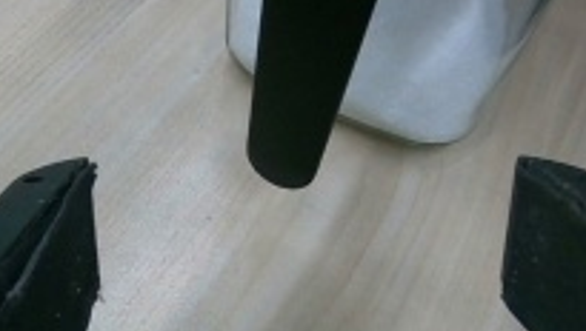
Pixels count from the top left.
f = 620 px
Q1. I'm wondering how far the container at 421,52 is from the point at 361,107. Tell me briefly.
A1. Best guess: 0.9 in.

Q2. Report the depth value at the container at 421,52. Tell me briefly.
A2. Looks like 5.5 in.

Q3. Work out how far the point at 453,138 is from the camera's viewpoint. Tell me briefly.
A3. Approximately 6.3 in.

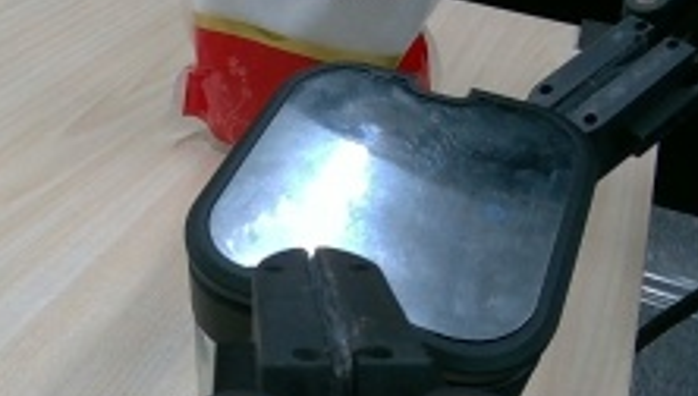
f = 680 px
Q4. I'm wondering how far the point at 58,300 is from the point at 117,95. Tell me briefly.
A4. Best guess: 5.8 in.

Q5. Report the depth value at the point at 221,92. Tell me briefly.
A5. Looks like 11.4 in.

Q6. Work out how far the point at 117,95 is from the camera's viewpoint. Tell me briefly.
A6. Approximately 13.6 in.

